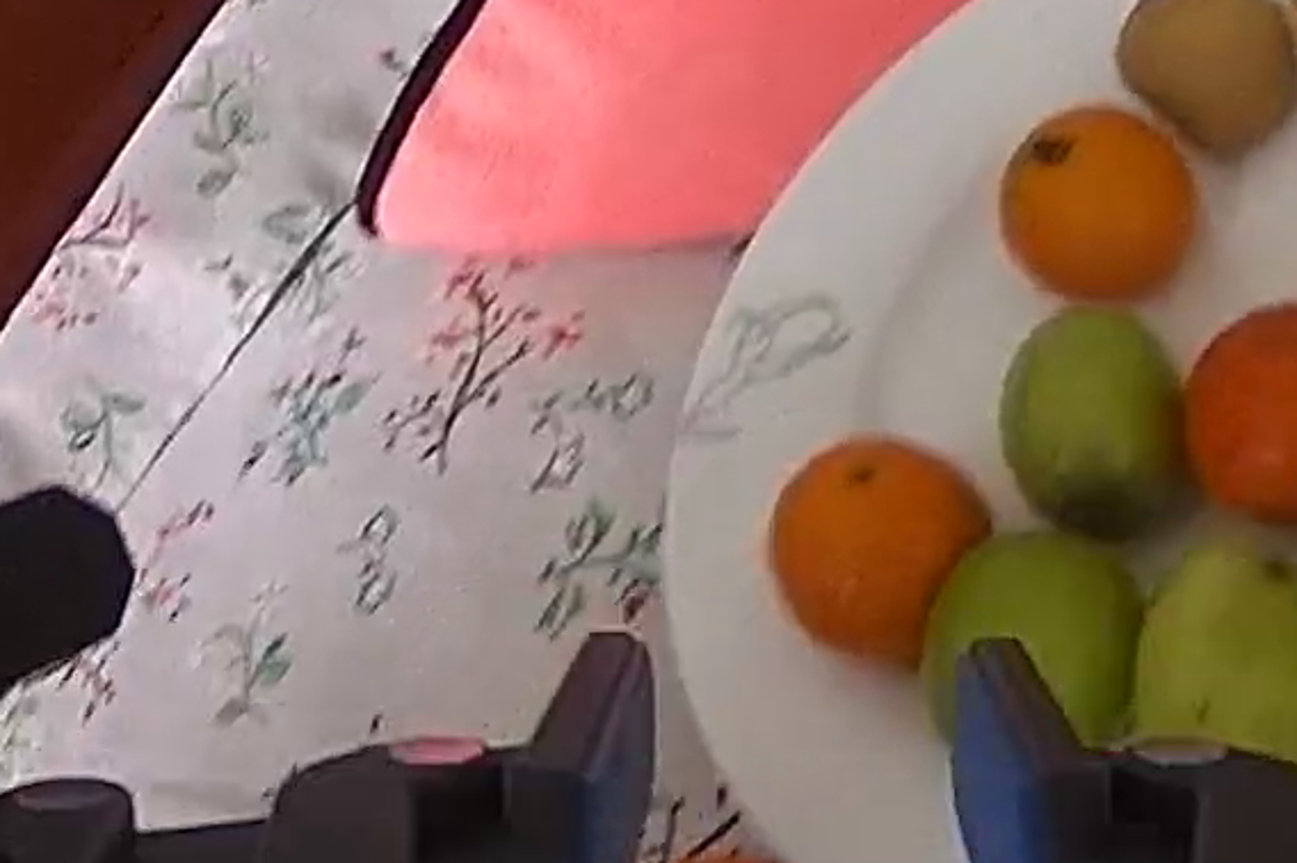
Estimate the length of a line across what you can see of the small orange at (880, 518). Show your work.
Actual span ≈ 3.1 cm
Edges: (817, 638), (918, 449)
Span in pixels = √((918 − 817)² + (638 − 449)²) = 214 px
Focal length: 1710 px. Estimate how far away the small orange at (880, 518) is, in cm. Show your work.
Depth = focal length × actual span / span in pixels = 1710 × 3.1 / 214 = 24.8 cm
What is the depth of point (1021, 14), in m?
0.309
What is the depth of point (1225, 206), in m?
0.270
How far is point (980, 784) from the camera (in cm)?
11.3
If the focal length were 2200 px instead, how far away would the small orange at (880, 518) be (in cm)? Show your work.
Depth = focal length × actual span / span in pixels = 2200 × 3.1 / 214 = 31.9 cm
